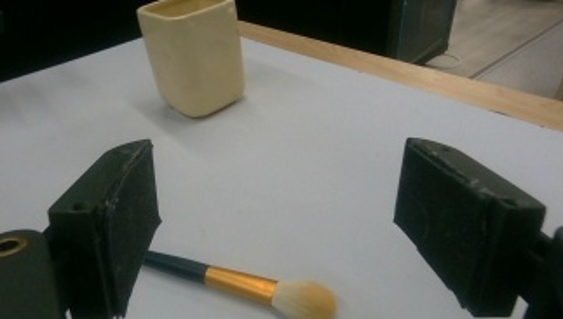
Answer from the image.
What's the depth of pixel (288,285) in this frame? Round it. Reply in plain English. The distance between the lens and pixel (288,285) is 22 cm.
Between pixel (93,314) and pixel (56,178), which is nearer the lens? Reply in plain English. Looking at pixel (56,178) and pixel (93,314), what sits nearer the lens is pixel (93,314).
What depth does the camera see pixel (213,107) at? Round it. Reply in plain English. The z-distance from the camera to pixel (213,107) is 41 cm.
Give the depth of pixel (204,175) relative to the camera. Round it. Reply in plain English. Looking through the camera, pixel (204,175) is about 33 cm away.
How far away from the viewer does pixel (122,23) sit? Round it. Reply in plain English. Relative to the camera, pixel (122,23) sits at a depth of 70 cm.
What depth would a depth sensor at the camera report for pixel (189,2)? Round it. Reply in plain English. Pixel (189,2) is at a depth of 42 cm.
